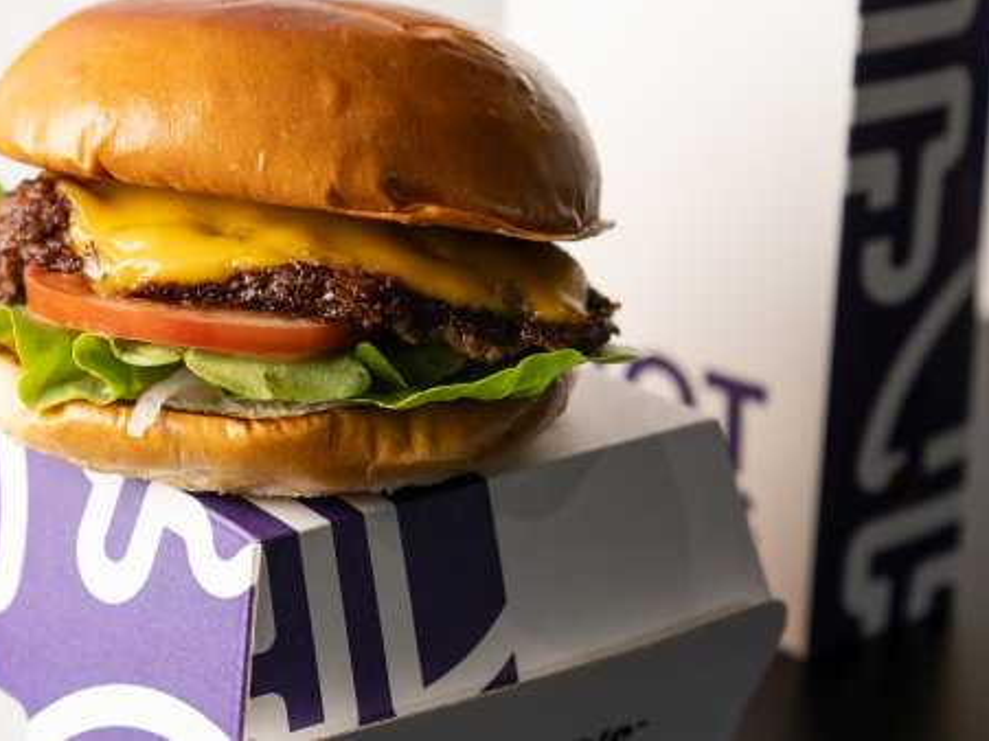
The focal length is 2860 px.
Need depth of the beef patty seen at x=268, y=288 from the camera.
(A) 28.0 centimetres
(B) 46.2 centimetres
(B)
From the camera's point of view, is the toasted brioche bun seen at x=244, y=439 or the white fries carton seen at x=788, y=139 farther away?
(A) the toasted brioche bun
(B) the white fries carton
(B)
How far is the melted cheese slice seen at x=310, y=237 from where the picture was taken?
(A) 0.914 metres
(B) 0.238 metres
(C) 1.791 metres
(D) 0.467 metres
(D)
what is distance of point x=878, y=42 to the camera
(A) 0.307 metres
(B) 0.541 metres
(B)
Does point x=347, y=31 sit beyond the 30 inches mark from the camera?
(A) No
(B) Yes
(A)
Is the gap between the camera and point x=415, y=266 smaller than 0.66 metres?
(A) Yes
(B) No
(A)
